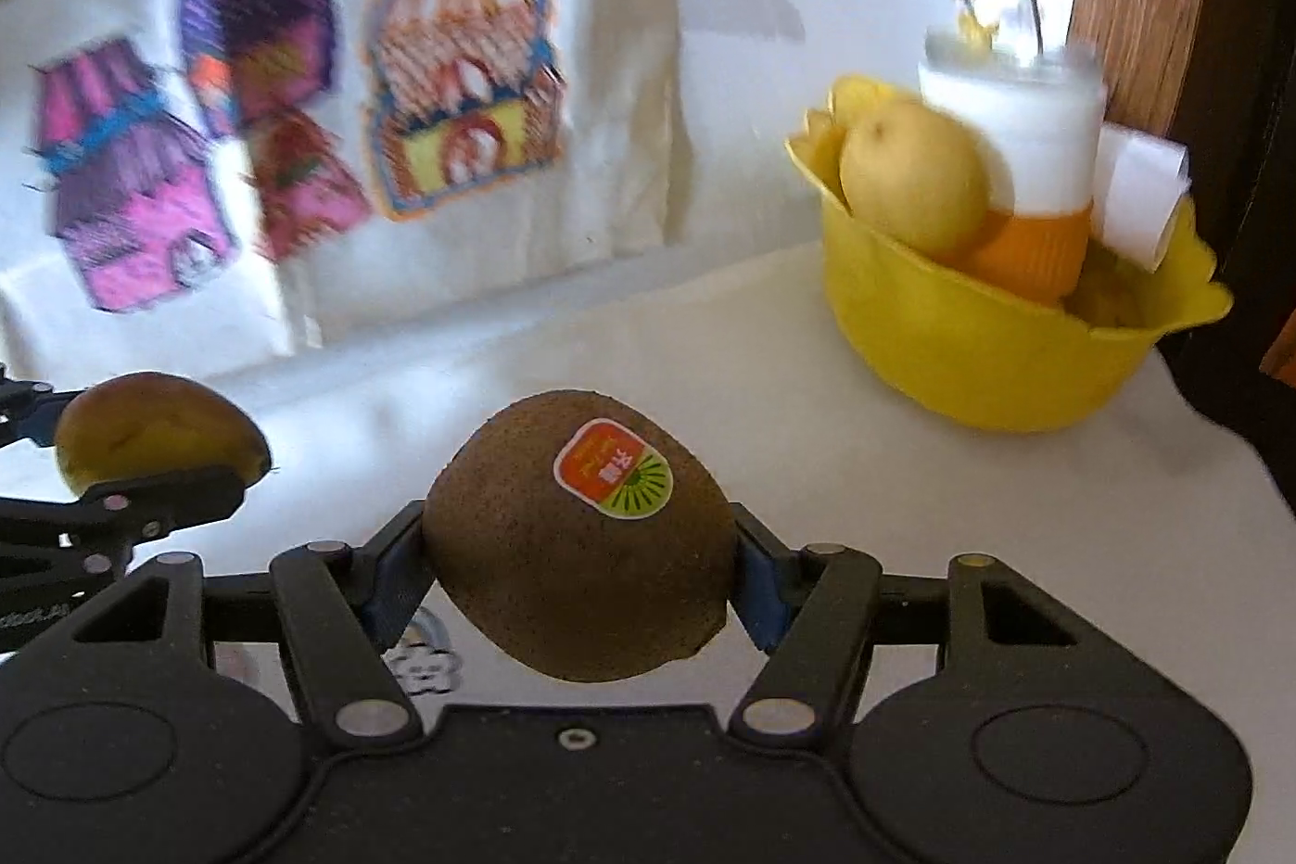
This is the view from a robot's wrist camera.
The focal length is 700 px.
### Would cropping away the right half of this picture keep the pear in view?
no

### Is it true that the pear is anywhere but the right half of the image?
no

### Printing this photo line by line beginning at the top, would the pear start printing earlier than the kiwi?
yes

### Cutting the print down the middle and keeping only the left piece, would you still have most of the bowl near [997, 353]?
no

